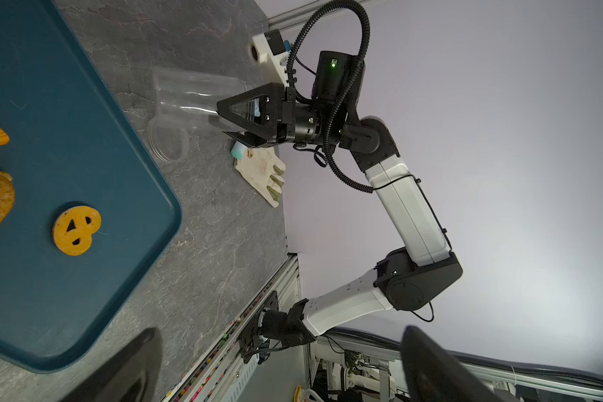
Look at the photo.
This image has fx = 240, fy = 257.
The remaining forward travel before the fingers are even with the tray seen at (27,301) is 9 centimetres.
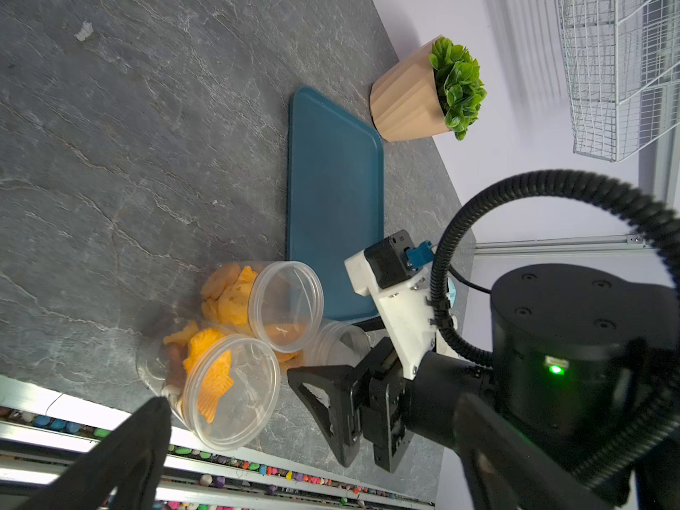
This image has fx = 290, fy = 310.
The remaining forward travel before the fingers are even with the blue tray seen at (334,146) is 39 centimetres.
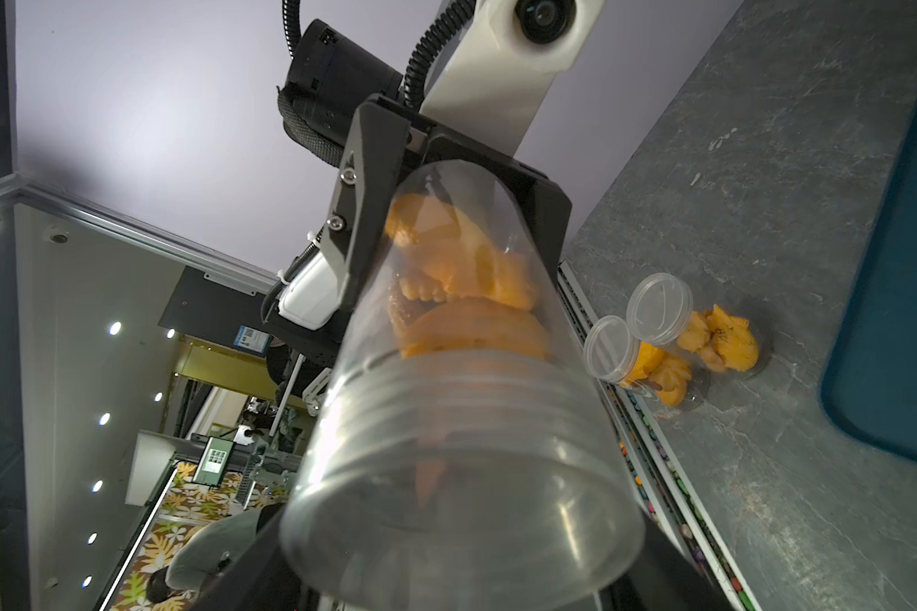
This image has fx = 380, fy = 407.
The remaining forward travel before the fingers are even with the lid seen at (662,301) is 25 centimetres.
